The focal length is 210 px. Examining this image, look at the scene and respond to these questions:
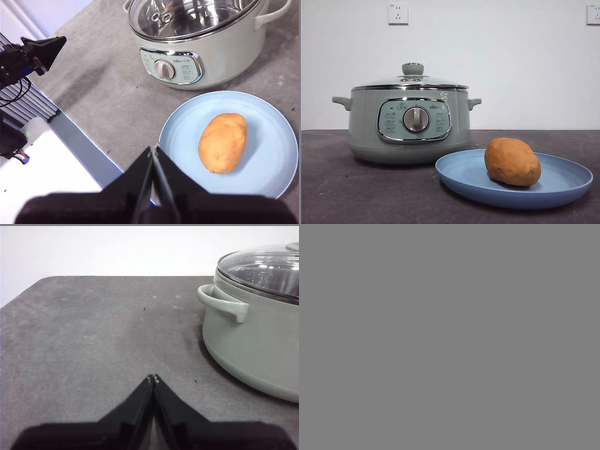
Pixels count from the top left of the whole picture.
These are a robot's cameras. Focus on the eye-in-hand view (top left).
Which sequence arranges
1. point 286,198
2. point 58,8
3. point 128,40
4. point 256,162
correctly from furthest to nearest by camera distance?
point 58,8
point 128,40
point 256,162
point 286,198

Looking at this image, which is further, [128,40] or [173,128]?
[128,40]

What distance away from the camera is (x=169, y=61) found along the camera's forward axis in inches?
13.46

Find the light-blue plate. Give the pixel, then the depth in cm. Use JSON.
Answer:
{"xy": [275, 153], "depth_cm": 31.0}

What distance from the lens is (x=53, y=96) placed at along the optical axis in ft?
1.829

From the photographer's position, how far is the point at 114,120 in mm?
448

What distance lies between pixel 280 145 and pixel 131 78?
32.8 centimetres

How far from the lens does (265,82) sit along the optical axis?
38.3 centimetres

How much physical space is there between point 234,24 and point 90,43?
1.528 feet

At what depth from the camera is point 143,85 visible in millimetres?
478

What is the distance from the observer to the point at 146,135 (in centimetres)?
40.3

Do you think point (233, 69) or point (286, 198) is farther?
point (233, 69)

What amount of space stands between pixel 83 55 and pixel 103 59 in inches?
3.18

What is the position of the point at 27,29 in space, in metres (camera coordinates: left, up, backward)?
(0.739, 0.483, -1.240)

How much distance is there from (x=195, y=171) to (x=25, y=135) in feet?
1.382

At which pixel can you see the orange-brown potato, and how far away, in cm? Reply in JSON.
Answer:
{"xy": [223, 142], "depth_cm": 28.6}

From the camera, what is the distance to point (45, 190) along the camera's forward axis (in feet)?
1.353

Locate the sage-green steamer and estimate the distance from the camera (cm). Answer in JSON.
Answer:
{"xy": [223, 70], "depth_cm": 35.5}

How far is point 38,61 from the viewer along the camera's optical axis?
41.6cm

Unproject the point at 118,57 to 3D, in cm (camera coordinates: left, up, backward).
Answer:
(9.3, 14.3, -56.1)
